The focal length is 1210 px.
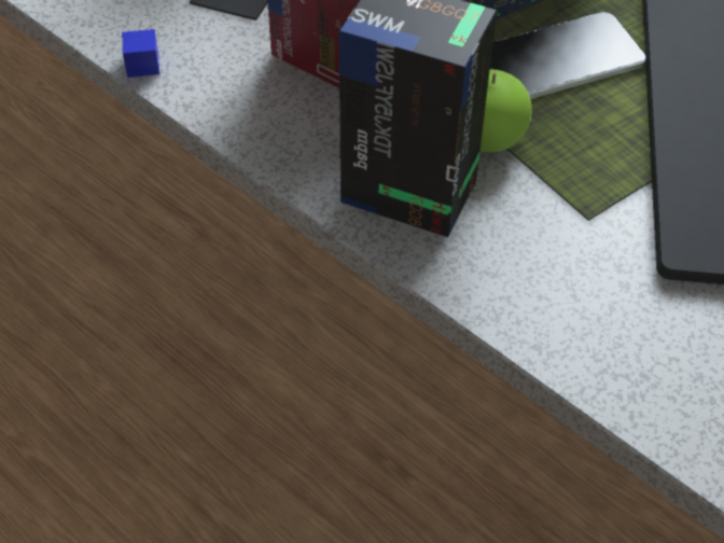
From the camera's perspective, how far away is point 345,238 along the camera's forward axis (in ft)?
2.99

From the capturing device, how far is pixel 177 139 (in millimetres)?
1004

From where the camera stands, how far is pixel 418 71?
0.80m

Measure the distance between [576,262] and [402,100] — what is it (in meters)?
0.19

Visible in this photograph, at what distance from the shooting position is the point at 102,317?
175.6 centimetres

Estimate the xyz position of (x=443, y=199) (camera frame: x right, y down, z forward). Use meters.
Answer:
(0.059, -0.052, 0.883)

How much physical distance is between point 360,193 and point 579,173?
17.7 centimetres

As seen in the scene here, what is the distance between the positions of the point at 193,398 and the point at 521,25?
0.82 meters

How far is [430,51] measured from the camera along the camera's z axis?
30.99 inches

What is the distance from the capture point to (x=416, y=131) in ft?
2.76

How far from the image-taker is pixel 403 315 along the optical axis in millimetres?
1763

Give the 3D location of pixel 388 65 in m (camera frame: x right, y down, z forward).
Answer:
(0.018, -0.138, 0.804)

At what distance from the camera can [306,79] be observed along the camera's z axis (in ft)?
3.35

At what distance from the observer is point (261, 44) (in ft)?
3.44

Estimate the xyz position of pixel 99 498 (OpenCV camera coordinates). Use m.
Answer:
(-0.344, 0.297, 1.576)

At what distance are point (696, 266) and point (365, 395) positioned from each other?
0.85 m
